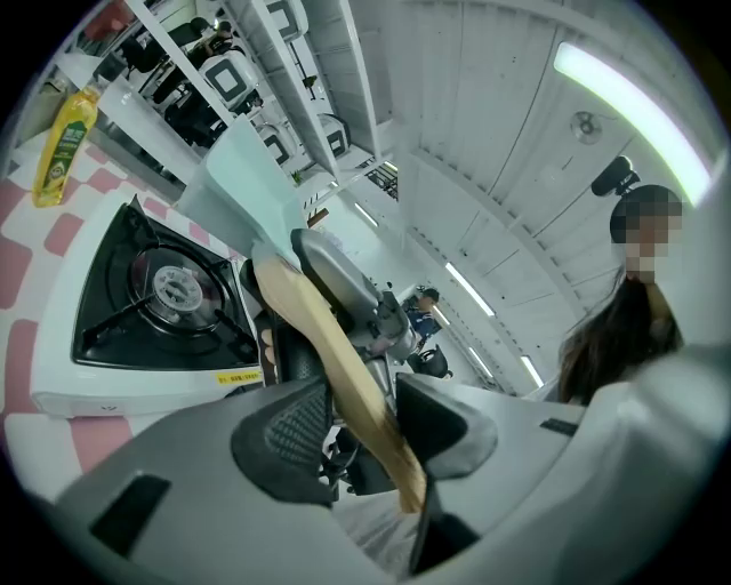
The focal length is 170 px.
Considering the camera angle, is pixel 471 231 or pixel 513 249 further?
pixel 471 231

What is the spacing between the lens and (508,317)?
109.05 inches

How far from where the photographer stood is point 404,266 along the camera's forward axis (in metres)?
4.681

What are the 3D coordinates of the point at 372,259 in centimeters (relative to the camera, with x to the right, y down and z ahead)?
(25.4, -95.4, 484.4)

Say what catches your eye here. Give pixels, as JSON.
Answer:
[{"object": "black burner", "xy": [171, 286]}]

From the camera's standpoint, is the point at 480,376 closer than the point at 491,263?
No

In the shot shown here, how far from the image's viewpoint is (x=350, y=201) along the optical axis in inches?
194.97

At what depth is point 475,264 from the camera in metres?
2.809

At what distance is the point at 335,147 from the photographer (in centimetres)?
112.4

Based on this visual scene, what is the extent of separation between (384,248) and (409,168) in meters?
2.598

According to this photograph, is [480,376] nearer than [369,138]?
No

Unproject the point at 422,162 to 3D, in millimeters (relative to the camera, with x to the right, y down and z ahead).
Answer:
(798, -1800, 1976)

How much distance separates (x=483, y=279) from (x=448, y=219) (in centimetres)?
129.3

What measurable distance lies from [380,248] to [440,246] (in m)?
1.782

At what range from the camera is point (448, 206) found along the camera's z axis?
8.023 feet

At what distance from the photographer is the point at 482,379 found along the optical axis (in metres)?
4.348

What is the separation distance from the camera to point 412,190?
110.01 inches

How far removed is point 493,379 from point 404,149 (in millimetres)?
6076
